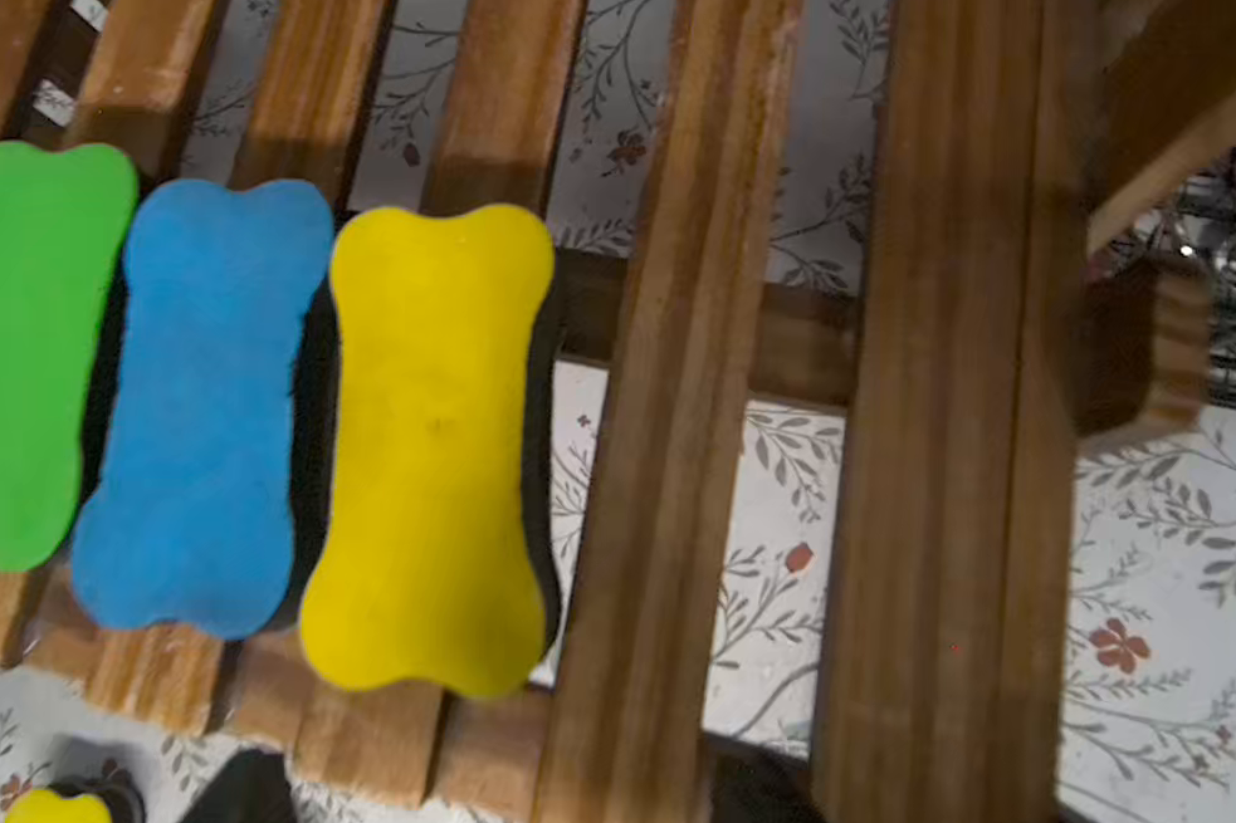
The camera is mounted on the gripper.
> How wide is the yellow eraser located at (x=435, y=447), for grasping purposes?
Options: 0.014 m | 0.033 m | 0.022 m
0.033 m
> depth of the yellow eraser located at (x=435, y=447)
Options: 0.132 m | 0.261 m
0.132 m
